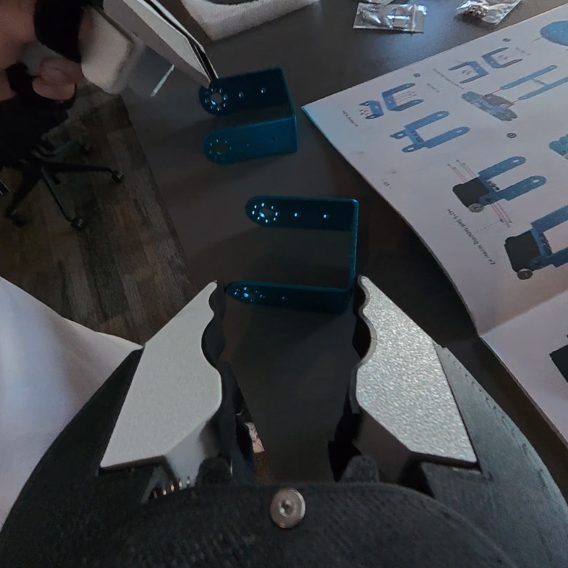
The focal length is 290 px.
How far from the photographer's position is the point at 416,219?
16.4 centimetres

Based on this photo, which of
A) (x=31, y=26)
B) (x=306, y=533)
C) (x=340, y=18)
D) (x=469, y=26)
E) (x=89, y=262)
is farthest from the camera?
(x=89, y=262)

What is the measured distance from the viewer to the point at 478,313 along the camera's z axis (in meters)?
0.143

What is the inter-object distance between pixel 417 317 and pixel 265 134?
14.8cm

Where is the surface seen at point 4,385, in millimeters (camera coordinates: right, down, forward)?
(-131, 48, 137)

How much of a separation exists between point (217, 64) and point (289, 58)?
0.063 metres

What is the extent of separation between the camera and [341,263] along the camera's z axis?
169 millimetres

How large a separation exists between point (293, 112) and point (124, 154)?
7.280 feet

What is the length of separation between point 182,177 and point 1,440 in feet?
0.577

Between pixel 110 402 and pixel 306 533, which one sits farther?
pixel 110 402

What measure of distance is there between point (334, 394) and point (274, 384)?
30 millimetres

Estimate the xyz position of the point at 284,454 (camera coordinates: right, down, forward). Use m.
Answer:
(0.000, 0.079, 0.128)

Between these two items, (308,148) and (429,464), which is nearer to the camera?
(429,464)

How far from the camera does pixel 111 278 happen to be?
158.4 cm

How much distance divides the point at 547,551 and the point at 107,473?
0.267ft

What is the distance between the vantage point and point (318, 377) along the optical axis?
5.60 inches

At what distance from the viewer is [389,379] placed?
0.077 m

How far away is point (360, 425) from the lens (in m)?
0.068

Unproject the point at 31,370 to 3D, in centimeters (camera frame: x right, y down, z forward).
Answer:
(-13.0, 4.5, 15.1)

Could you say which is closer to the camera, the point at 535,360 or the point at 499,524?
the point at 499,524

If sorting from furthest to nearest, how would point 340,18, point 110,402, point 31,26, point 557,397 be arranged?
point 340,18, point 31,26, point 557,397, point 110,402

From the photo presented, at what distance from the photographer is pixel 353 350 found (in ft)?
0.481

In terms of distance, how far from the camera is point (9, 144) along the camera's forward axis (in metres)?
1.431
